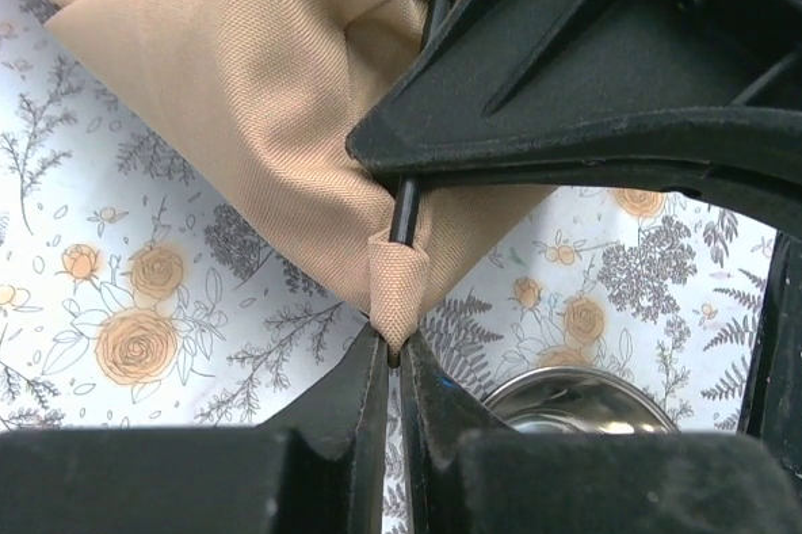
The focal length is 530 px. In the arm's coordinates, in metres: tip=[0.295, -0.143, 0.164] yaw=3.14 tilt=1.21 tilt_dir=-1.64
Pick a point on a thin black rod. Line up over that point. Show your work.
Thin black rod: at (405, 208)
Going straight down, the gripper lands at: (394, 337)
Offset right in the picture ≈ -0.001 m
Offset up in the picture ≈ 0.028 m
Picture right, in the arm's axes = (cos(yaw), sin(yaw)) = (cos(3.14), sin(3.14)) = (-1.000, 0.002)
Picture up, in the arm's axes = (-sin(yaw), cos(yaw)) = (-0.002, -1.000)
Move = offset right × picture right + offset up × picture up = -0.001 × (-1.000, 0.002) + 0.028 × (-0.002, -1.000) = (0.001, -0.028) m
Goal = tip + move = (0.295, -0.143) + (0.001, -0.028) = (0.296, -0.171) m
Distance to move = √(0.001² + (-0.028)²) = 0.028 m
Lined up before moving (within 0.02 m)? 0.028 ≥ 0.02, so no
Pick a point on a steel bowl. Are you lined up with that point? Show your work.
Steel bowl: at (573, 403)
Going straight down, the gripper lands at: (394, 337)
Offset right in the picture ≈ 0.120 m
Offset up in the picture ≈ -0.005 m
Picture right, in the arm's axes = (cos(yaw), sin(yaw)) = (cos(3.14), sin(3.14)) = (-1.000, 0.002)
Picture up, in the arm's axes = (-sin(yaw), cos(yaw)) = (-0.002, -1.000)
Move = offset right × picture right + offset up × picture up = 0.120 × (-1.000, 0.002) + (-0.005) × (-0.002, -1.000) = (-0.120, 0.005) m
Goal = tip + move = (0.295, -0.143) + (-0.120, 0.005) = (0.175, -0.138) m
Distance to move = √((-0.120)² + 0.005²) = 0.120 m
Lined up (within 0.02 m)? 0.120 ≥ 0.02, so no
